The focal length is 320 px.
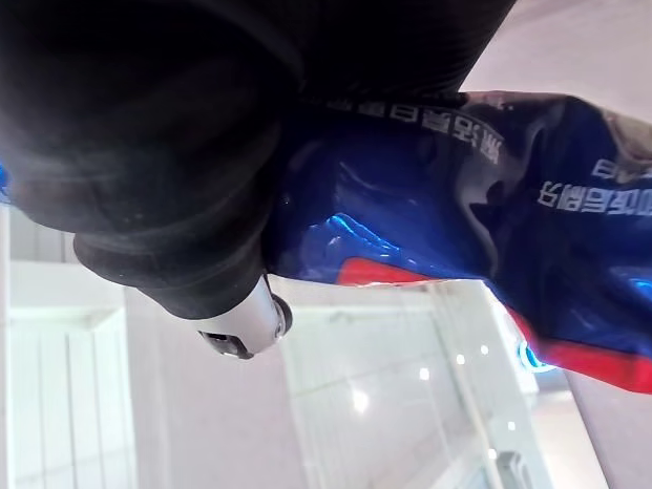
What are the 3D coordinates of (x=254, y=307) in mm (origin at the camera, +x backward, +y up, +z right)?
(-86, -17, -19)

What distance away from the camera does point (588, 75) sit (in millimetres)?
524

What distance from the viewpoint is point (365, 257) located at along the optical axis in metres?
0.081

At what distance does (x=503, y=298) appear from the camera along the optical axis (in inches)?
3.06

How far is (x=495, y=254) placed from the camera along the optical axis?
0.247 feet

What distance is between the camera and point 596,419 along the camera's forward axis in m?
0.464

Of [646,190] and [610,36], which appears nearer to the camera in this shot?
[646,190]

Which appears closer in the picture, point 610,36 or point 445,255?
point 445,255

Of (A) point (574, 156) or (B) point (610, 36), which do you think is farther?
(B) point (610, 36)

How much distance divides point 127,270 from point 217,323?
0.028 m

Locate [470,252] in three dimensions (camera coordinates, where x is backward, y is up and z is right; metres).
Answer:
(-0.074, -0.002, 0.034)

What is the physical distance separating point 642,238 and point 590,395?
1.904 feet

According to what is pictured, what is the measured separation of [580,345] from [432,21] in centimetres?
7.8

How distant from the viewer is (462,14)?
0.214 ft

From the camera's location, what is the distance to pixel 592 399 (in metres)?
0.471

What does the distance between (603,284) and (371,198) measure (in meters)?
0.053

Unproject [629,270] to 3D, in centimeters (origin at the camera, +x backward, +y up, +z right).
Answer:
(-6.5, -0.5, 6.3)

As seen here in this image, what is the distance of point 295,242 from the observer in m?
0.081

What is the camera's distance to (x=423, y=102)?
0.244 ft

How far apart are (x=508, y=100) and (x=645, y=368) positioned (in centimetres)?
6.7
